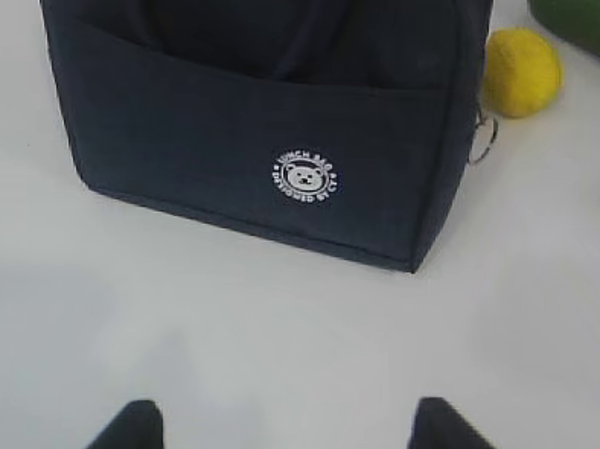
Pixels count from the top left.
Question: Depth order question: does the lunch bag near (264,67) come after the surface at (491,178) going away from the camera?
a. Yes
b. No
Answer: b. No

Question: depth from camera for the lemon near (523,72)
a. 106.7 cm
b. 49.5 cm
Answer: b. 49.5 cm

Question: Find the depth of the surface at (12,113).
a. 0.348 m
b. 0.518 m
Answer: b. 0.518 m

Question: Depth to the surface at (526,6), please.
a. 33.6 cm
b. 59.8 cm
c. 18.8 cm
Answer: b. 59.8 cm

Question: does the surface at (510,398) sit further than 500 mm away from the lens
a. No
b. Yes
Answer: a. No

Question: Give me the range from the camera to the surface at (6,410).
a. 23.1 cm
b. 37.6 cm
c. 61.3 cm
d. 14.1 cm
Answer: b. 37.6 cm

